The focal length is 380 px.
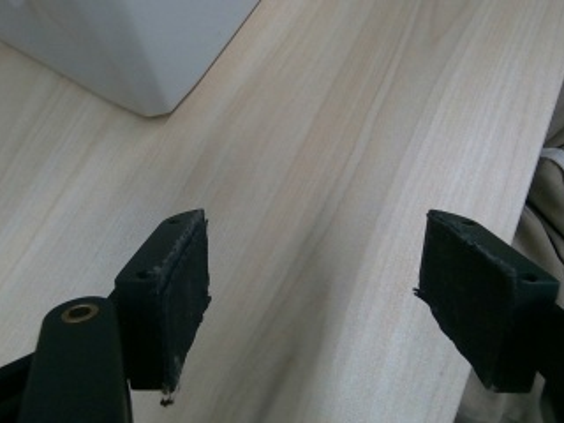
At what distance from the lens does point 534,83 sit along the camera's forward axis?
0.20 metres

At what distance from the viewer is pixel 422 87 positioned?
0.627 ft

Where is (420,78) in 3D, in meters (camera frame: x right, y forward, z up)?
(0.070, 0.192, 0.067)

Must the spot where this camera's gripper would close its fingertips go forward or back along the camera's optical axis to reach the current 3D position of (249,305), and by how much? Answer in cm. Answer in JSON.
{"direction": "forward", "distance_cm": 4.8}

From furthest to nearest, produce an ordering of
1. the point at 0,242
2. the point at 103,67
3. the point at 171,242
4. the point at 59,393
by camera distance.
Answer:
the point at 0,242
the point at 103,67
the point at 171,242
the point at 59,393

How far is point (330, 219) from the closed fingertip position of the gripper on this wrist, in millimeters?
60

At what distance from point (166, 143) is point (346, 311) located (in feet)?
0.36

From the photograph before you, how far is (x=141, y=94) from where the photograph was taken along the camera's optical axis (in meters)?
0.15

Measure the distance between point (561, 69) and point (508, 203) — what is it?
84mm

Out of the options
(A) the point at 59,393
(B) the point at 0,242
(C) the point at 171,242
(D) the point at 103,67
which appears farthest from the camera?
(B) the point at 0,242

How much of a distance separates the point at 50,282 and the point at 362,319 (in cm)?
13.2

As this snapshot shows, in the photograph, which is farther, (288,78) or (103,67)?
(288,78)

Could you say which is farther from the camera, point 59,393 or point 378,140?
point 378,140

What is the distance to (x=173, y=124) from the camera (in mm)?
179

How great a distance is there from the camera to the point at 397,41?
0.20 meters

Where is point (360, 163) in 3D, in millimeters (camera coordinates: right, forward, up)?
(37, 180, 23)

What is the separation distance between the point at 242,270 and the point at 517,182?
5.35 inches

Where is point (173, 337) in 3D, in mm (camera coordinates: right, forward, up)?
(-21, 74, -24)

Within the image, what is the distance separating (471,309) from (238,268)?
103 millimetres

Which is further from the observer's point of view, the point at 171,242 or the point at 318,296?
the point at 318,296

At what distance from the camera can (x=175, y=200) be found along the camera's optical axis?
0.17 meters

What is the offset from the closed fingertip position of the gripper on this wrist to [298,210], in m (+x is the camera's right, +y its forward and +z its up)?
(-0.002, 0.059, 0.008)

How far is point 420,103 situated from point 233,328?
0.14 metres

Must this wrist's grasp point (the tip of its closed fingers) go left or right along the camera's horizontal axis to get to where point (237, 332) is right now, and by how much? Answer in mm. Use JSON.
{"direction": "left", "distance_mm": 28}

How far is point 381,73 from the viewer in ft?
0.63

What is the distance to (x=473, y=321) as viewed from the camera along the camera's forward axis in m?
0.08

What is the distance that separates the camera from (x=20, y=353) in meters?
0.15
